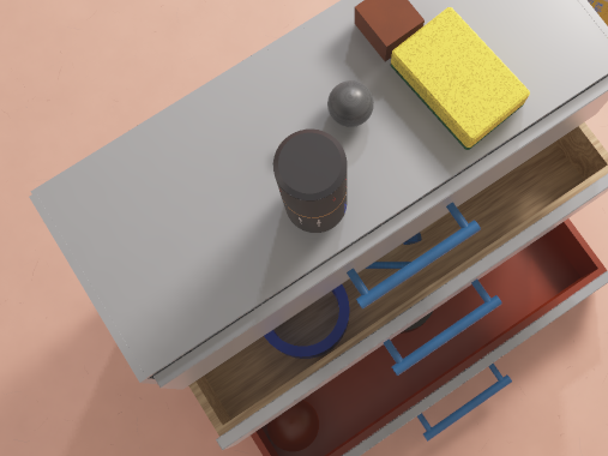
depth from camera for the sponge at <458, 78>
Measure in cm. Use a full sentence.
Along the camera's viewing axis, the sponge at <458, 78> is 74.2 cm out.
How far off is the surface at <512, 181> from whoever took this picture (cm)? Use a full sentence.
From the viewpoint of this photo, the surface at <512, 181> is 98.9 cm away.
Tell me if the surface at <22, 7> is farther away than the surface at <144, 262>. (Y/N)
Y.
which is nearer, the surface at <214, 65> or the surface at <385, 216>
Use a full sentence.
From the camera's viewpoint, the closer of the surface at <214, 65> and the surface at <385, 216> is the surface at <385, 216>.
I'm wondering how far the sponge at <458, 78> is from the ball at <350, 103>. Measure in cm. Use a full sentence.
Measured in 3D, the distance from the ball at <350, 103> to the sponge at <458, 78> is 9.6 cm.
